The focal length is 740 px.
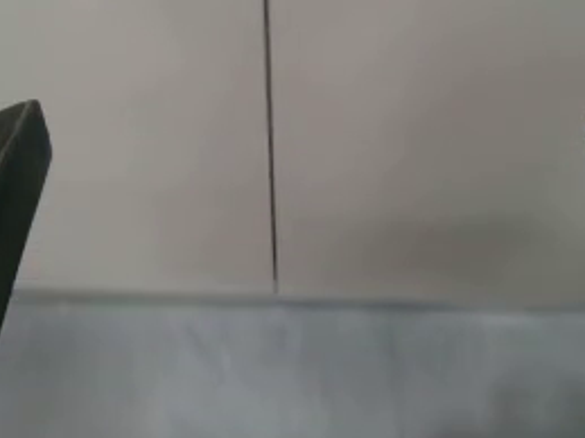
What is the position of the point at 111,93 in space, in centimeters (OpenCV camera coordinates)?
(-12.2, -8.5, 48.4)

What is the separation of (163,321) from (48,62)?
0.43m

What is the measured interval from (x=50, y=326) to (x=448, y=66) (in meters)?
0.57

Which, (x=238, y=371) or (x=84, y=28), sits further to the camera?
(x=238, y=371)

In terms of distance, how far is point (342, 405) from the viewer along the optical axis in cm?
78.1

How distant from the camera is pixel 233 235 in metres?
0.62

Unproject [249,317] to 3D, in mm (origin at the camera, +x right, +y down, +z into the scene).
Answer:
(-49, 110, 841)

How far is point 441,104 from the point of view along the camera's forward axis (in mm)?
490

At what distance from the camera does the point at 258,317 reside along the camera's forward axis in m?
0.84

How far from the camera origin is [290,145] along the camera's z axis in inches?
20.73

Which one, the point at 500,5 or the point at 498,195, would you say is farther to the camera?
the point at 498,195

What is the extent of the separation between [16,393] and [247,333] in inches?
10.02

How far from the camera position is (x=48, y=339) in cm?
82.0

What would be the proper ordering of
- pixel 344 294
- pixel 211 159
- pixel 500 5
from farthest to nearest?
pixel 344 294, pixel 211 159, pixel 500 5

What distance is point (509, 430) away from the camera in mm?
763

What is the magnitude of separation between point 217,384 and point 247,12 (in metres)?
0.48

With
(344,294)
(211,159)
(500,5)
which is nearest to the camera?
(500,5)

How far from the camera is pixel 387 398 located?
2.571ft

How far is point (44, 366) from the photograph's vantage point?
0.80m

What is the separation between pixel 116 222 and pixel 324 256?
183 millimetres

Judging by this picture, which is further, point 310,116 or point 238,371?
point 238,371

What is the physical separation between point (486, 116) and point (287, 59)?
0.15 meters

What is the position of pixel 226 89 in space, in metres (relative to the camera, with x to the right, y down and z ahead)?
(-0.043, -0.087, 0.479)
